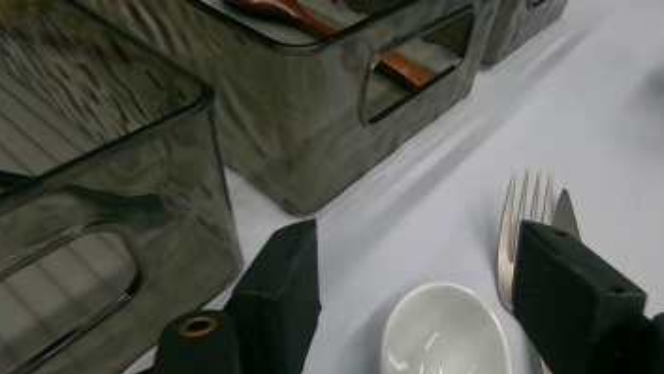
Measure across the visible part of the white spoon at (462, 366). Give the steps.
Physical size: about 4.2 cm
Opposite edges: (380, 366), (510, 366)
Apparent size = 510 - 380 = 130 px
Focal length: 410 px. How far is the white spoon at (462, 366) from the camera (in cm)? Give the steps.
Depth = focal length * physical size / apparent size = 410 * 4.2 / 130 = 13.2 cm
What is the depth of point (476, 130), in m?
0.23
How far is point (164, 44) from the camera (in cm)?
15.8
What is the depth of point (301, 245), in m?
0.09
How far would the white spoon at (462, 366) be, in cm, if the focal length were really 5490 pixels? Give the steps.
Depth = focal length * physical size / apparent size = 5490 * 4.2 / 130 = 177.4 cm
